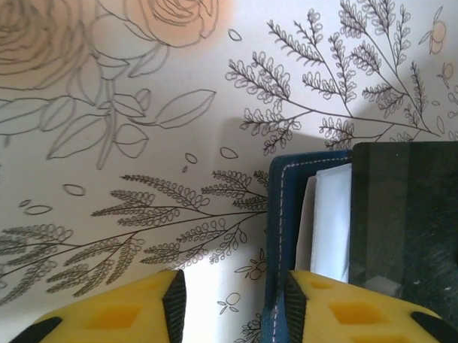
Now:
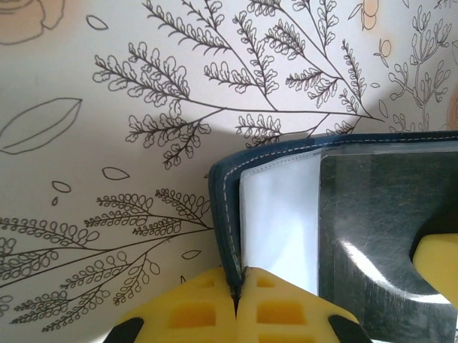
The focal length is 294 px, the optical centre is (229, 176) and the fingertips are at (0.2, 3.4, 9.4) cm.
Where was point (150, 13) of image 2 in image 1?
[270, 30]
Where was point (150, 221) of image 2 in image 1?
[246, 196]
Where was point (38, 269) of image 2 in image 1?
[164, 222]
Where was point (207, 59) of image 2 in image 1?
[306, 69]
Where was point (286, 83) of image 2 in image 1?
[362, 94]
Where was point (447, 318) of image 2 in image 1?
out of view
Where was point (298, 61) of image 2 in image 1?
[374, 76]
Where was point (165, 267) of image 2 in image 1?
[251, 238]
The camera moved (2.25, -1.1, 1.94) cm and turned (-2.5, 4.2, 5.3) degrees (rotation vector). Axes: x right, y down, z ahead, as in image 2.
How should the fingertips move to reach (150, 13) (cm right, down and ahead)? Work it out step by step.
Same point in image 1: (270, 30)
Lens distortion: small
With the camera's turn undone = (270, 30) rotated by (2.5, -4.2, -5.3) degrees = (234, 12)
Disparity in x = 234 - 150 = 84 px
Pixels from centre = 234 - 229 = 5 px
Depth = (focal length * move right - pixels from centre * move ahead) / disparity = (294 * 2.25 - 5 * 1.94) / 84 = (661.5 - 9.7) / 84 = 651.8 / 84 = 7.8 cm
Right of the camera = (x - centre x) * depth / focal length = (150 - 229) * 7.8 / 294 = -2.1 cm
Down from the camera = (y - centre y) * depth / focal length = (13 - 176) * 7.8 / 294 = -4.3 cm
From the fingertips = (right, down, depth) - fingertips = (-2.1, -4.3, 7.8) - (0.2, 3.4, 9.4) = (-2.3, -7.7, -1.6) cm
Would the fingertips close on that exact spot? no
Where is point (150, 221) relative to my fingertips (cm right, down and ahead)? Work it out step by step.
Same point in image 1: (246, 196)
Lens distortion: small
With the camera's turn undone = (246, 196) rotated by (2.5, -4.2, -5.3) degrees = (226, 182)
Disparity in x = 226 - 150 = 76 px
Pixels from centre = 226 - 229 = -3 px
Depth = (focal length * move right - pixels from centre * move ahead) / disparity = (294 * 2.25 - (-3) * 1.94) / 76 = (661.5 - (-5.82)) / 76 = 667.32 / 76 = 8.8 cm
Right of the camera = (x - centre x) * depth / focal length = (150 - 229) * 8.8 / 294 = -2.4 cm
Down from the camera = (y - centre y) * depth / focal length = (221 - 176) * 8.8 / 294 = 1.3 cm
From the fingertips = (right, down, depth) - fingertips = (-2.4, 1.3, 8.8) - (0.2, 3.4, 9.4) = (-2.6, -2.1, -0.6) cm
Would the fingertips close on that exact spot? no
